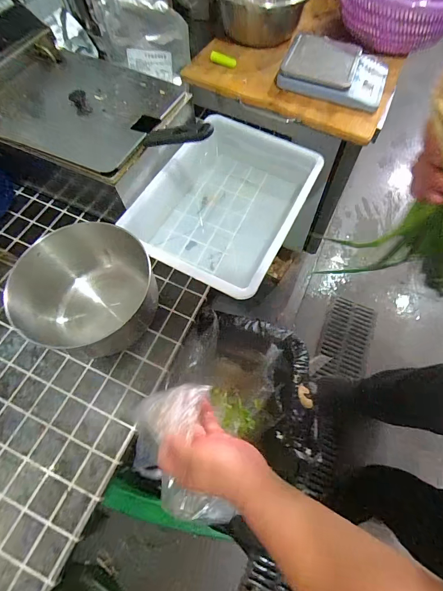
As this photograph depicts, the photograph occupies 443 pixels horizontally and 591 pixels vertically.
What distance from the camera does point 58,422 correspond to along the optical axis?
0.572m

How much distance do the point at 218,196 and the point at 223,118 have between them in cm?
16.4

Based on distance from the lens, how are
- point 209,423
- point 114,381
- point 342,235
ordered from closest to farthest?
1. point 209,423
2. point 114,381
3. point 342,235

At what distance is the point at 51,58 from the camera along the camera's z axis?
645mm

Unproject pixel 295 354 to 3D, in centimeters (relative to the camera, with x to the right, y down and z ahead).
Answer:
(17.7, 13.0, 76.8)

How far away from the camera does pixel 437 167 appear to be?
287mm

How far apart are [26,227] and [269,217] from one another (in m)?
0.497

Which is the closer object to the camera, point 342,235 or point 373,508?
point 373,508

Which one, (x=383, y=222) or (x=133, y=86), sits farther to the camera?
(x=383, y=222)

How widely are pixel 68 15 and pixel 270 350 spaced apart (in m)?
0.896

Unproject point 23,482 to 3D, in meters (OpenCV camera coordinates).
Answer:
(-0.277, 0.261, 0.544)

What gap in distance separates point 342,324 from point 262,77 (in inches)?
39.59

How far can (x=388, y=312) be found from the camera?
1325mm

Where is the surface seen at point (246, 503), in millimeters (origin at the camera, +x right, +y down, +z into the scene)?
(30, 215, 377)

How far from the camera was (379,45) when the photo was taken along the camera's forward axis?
68.5cm

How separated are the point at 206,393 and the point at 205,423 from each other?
0.129 feet

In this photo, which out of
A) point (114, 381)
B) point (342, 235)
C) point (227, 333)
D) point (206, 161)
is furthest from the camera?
point (342, 235)

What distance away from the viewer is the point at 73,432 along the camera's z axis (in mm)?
565

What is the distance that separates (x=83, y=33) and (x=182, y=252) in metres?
0.608

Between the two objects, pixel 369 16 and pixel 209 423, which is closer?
pixel 209 423

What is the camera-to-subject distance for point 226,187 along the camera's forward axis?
2.293ft

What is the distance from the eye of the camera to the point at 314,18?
776mm

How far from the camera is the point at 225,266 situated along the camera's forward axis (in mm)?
645
